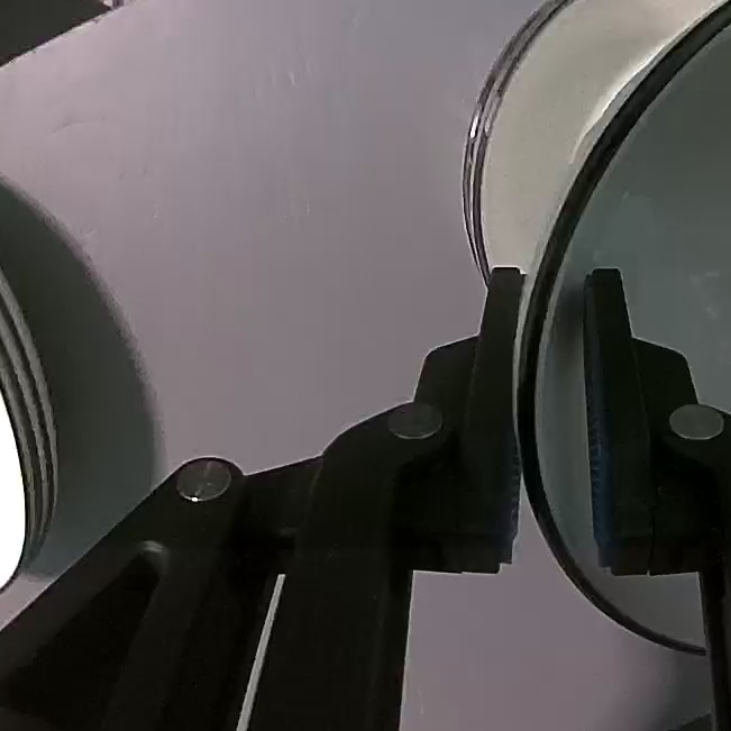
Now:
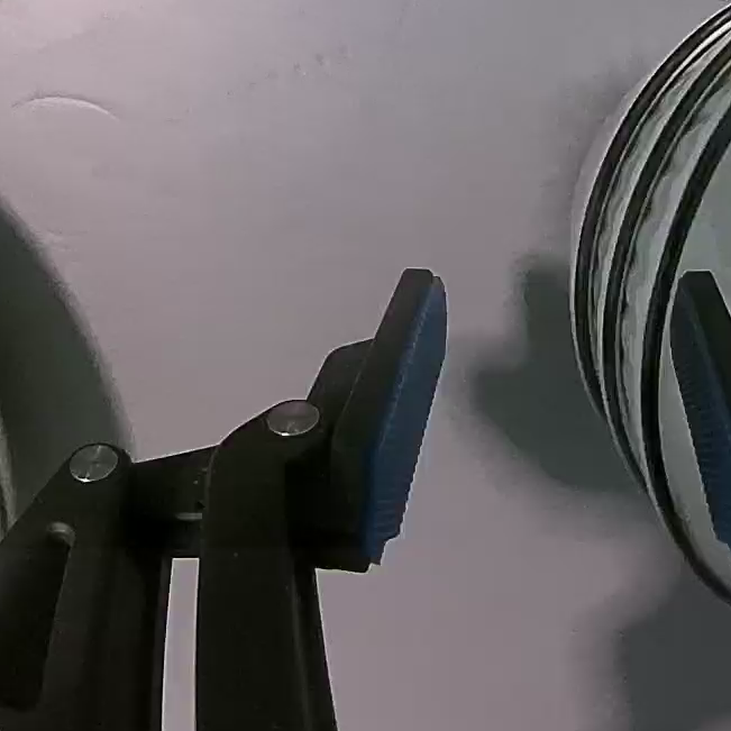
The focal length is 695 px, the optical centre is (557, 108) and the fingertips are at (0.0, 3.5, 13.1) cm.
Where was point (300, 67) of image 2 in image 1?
[278, 85]
